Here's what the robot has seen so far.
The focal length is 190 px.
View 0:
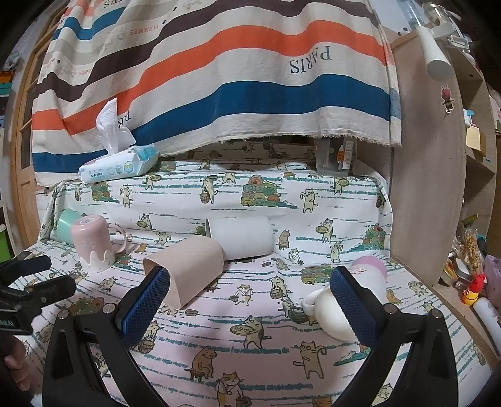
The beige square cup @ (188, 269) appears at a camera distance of 23 centimetres.
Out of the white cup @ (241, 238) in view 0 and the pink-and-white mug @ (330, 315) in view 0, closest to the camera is the pink-and-white mug.
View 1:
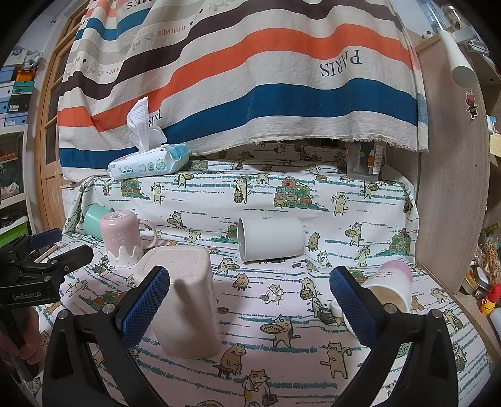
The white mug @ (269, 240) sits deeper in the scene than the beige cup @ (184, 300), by 19 centimetres.
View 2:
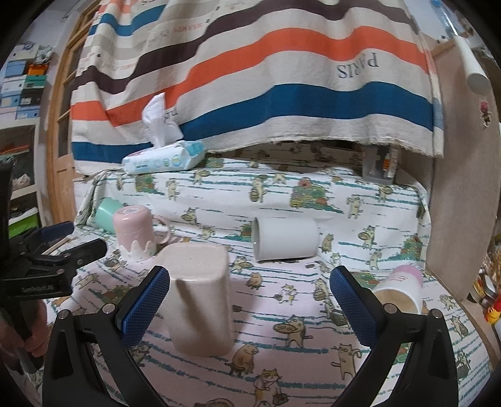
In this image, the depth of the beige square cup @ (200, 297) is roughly 13 centimetres.
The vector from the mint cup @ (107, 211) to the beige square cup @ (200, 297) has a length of 44 centimetres.
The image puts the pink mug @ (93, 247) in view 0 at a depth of 25 centimetres.
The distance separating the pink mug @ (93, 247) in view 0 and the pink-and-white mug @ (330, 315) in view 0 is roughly 37 centimetres.
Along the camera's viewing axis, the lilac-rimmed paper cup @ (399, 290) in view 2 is 14 centimetres out.
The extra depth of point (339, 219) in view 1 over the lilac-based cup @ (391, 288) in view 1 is 23 centimetres.
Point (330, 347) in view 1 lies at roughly 16 centimetres from the camera.
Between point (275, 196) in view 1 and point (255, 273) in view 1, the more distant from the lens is point (275, 196) in view 1.
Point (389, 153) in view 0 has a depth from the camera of 35 centimetres.
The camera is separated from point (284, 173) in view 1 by 40 centimetres.
